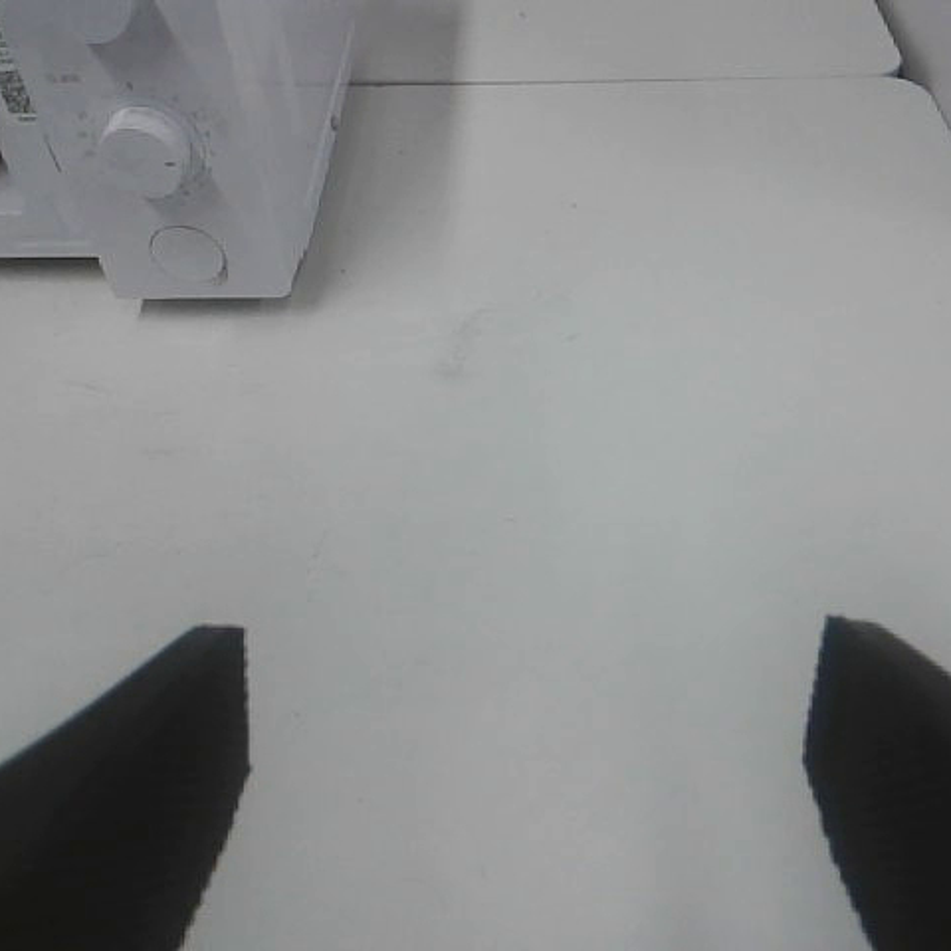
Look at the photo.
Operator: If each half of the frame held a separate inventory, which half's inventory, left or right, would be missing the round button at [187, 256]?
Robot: Right
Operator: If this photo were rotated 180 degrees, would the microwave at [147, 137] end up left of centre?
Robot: No
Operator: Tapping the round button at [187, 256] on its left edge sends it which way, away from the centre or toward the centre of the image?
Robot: Toward the centre
